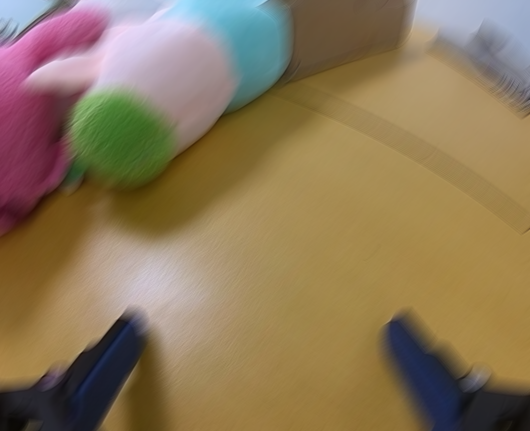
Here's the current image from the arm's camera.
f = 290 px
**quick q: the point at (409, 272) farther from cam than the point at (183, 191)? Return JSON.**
{"value": false}

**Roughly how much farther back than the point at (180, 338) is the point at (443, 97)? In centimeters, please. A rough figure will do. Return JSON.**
{"value_cm": 15}

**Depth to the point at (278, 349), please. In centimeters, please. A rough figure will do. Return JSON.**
{"value_cm": 11}

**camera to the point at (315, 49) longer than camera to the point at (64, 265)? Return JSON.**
{"value": true}

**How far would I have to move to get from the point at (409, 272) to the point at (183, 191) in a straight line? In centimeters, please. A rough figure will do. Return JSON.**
{"value_cm": 13}

